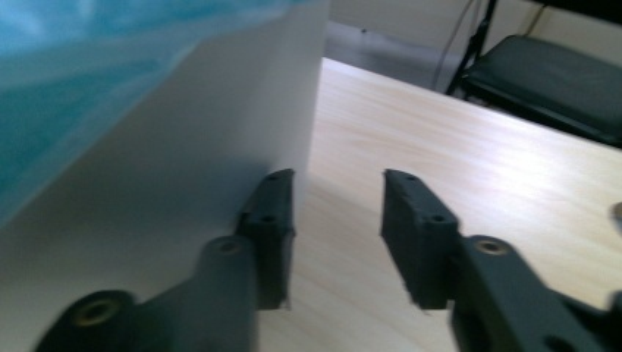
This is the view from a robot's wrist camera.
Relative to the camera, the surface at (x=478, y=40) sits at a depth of 88.2cm.
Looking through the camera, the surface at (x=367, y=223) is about 20.6cm away.
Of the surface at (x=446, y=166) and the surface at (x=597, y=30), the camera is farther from the surface at (x=597, y=30).
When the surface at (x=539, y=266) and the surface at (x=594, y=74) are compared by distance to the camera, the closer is the surface at (x=539, y=266).
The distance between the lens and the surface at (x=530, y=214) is 21.6cm.
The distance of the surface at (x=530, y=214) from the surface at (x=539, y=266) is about 4.0cm.
